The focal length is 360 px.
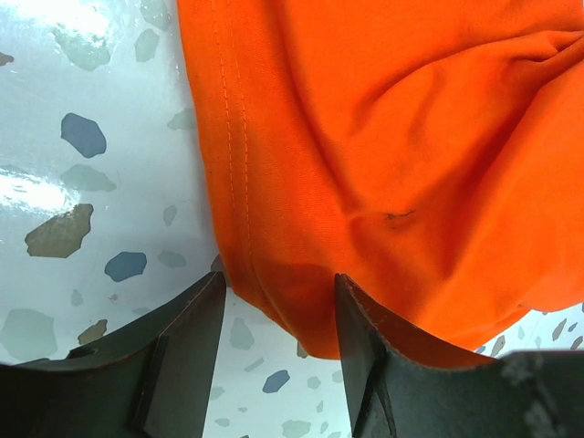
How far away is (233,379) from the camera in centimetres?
17.6

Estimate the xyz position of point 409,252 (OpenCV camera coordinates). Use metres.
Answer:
(0.049, 0.013, 0.155)

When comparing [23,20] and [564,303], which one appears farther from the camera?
[564,303]

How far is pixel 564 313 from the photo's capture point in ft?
0.931

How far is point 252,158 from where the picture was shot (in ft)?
0.447

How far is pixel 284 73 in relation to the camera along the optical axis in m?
0.133

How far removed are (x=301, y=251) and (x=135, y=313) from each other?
7.4 centimetres

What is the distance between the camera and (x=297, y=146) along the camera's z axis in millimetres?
142

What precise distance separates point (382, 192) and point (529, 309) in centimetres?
17.8

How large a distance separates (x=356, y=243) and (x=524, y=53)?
0.372 ft

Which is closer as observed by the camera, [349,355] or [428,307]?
[349,355]

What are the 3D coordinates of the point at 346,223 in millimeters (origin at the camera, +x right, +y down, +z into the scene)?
(22, 1, 160)

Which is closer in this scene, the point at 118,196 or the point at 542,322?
the point at 118,196

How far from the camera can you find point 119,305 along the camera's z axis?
0.144m

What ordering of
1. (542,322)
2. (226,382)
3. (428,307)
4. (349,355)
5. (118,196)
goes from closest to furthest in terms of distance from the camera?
1. (349,355)
2. (118,196)
3. (428,307)
4. (226,382)
5. (542,322)

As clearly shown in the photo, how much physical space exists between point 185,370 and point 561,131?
175mm

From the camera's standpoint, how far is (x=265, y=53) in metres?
0.130

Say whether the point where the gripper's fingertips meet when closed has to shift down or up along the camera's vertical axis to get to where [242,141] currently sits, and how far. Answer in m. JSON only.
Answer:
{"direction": "up", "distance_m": 0.055}

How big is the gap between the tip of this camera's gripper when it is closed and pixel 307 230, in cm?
2.4

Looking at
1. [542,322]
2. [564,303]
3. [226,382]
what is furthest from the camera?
[542,322]

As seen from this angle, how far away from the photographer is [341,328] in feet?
0.400

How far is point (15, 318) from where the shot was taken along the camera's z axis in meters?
0.131

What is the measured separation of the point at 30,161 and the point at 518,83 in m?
0.198

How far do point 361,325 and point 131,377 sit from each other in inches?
2.12

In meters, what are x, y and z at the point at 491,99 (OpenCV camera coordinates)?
(0.087, -0.055, 0.158)

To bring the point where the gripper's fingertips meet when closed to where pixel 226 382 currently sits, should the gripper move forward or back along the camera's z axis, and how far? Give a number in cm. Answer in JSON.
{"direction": "forward", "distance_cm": 2.7}

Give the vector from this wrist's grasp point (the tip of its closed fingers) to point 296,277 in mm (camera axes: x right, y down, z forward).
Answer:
(7, 0, 5)
